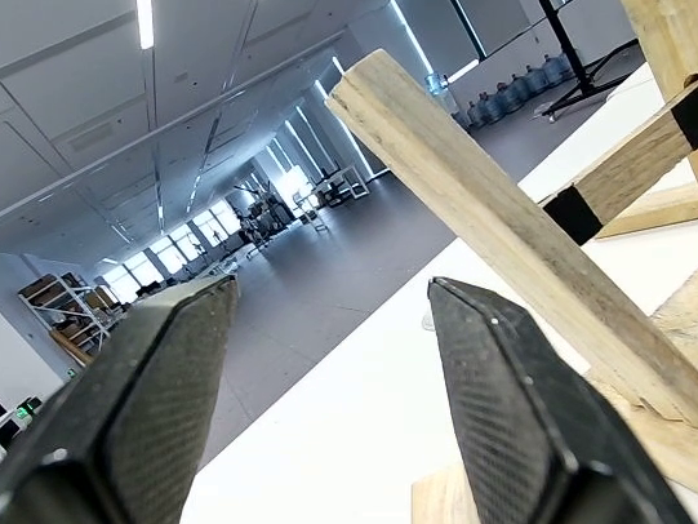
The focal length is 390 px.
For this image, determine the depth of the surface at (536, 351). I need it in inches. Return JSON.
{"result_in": 3}
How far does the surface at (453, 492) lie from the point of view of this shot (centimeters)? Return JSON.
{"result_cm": 20}
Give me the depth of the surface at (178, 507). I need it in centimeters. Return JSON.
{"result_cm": 7}
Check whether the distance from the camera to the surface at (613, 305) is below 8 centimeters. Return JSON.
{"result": false}
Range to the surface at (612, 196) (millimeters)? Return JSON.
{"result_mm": 171}
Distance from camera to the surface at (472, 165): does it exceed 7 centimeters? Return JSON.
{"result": true}
